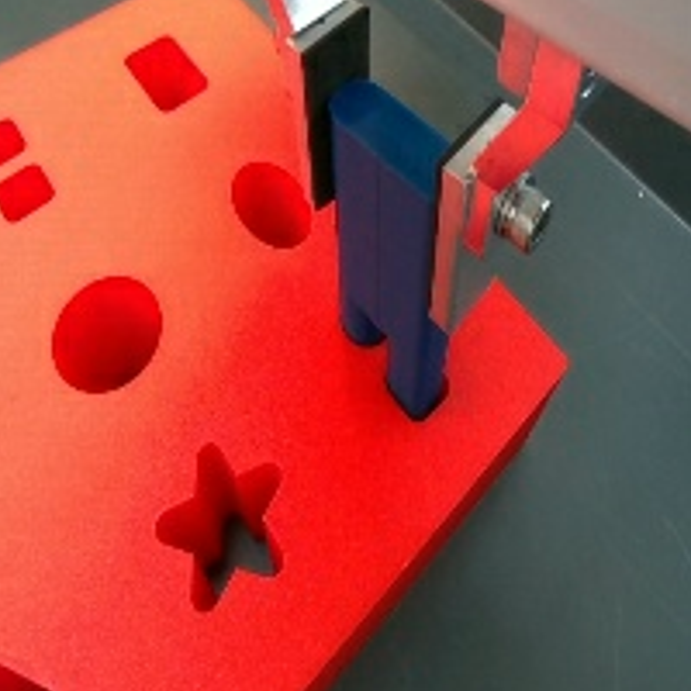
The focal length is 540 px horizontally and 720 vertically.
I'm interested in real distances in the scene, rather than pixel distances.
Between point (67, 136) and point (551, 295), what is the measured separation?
220 mm

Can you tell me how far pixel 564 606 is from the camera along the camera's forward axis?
0.661 feet

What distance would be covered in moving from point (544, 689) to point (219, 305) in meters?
0.155

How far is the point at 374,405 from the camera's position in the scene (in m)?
0.176

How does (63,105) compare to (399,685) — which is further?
(63,105)

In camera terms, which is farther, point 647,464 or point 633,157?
point 633,157

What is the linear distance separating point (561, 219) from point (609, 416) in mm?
86

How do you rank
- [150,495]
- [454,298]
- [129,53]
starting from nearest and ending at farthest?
[454,298] < [150,495] < [129,53]

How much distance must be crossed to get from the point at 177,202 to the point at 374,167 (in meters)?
0.107

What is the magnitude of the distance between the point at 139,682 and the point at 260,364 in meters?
0.077

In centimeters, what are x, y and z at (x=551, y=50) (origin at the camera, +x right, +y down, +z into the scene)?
(3.4, -3.6, 8.6)

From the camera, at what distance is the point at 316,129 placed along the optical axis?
0.139 m

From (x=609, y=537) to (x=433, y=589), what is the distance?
0.245 feet

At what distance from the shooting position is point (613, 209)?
0.284 m

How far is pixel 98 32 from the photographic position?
24.5 cm

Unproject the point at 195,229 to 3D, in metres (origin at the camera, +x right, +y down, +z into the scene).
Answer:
(-0.056, -0.032, 0.202)

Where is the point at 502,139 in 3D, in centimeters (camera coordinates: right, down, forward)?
(3.0, -3.0, 10.2)

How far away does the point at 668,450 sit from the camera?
229mm

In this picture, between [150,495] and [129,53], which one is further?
[129,53]

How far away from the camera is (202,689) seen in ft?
0.464

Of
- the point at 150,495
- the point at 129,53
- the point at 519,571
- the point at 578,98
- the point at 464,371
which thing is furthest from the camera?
the point at 129,53

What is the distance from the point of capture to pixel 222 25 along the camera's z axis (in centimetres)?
25.1

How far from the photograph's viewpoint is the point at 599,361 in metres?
0.245
